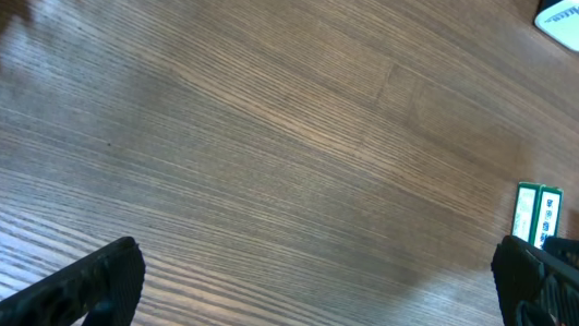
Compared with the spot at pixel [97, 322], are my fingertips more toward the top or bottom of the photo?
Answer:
Top.
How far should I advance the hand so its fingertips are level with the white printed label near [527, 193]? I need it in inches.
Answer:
9.1 in.
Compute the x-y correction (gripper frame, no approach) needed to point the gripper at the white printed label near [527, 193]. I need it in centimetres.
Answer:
21.5 cm to the right and 14.8 cm down.
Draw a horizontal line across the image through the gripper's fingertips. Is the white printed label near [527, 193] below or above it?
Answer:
Above.
